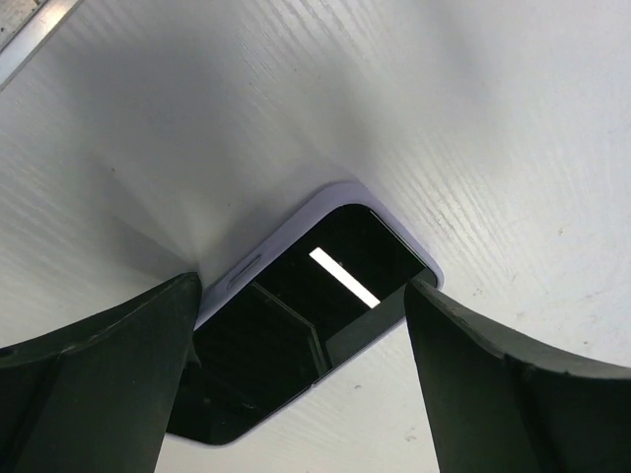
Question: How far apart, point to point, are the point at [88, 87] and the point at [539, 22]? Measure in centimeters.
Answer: 14.0cm

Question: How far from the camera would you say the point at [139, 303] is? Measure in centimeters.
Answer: 11.1cm

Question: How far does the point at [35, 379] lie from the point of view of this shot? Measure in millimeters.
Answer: 65mm

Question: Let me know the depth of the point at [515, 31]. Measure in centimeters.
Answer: 12.3cm

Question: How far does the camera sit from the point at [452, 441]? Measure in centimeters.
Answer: 9.8cm

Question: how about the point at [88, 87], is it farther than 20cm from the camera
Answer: No

